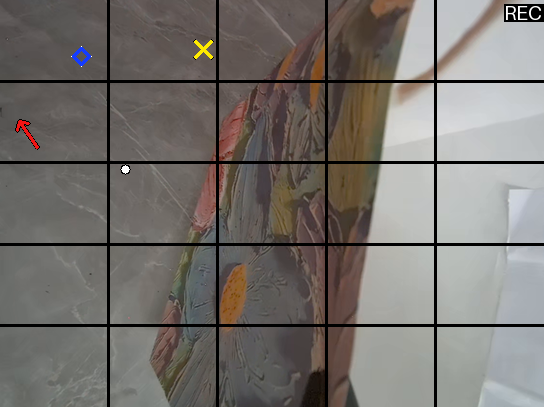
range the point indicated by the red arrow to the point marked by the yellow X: 19.1cm.
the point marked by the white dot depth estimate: 36.5cm.
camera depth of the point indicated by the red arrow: 37.2cm.
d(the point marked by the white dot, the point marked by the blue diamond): 12.5cm.
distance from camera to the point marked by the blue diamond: 38.5cm.
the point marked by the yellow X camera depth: 39.1cm.
